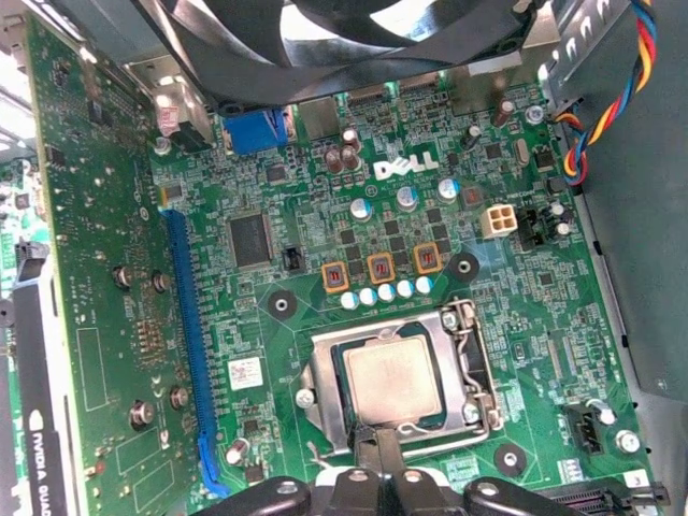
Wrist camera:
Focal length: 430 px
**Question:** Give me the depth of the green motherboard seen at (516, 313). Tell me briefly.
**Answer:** About 16.7 cm.

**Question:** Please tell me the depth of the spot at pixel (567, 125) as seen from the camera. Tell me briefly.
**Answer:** Estimated at 17.3 cm.

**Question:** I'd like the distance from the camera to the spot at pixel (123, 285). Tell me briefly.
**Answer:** Roughly 12.7 cm.

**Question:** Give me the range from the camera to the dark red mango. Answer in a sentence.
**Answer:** This image doesn't seem to have a dark red mango in it.

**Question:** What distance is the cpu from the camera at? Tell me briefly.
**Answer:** 16.1 cm, roughly.

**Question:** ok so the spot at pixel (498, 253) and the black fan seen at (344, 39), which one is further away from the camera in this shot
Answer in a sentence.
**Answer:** The spot at pixel (498, 253) lies farther out.

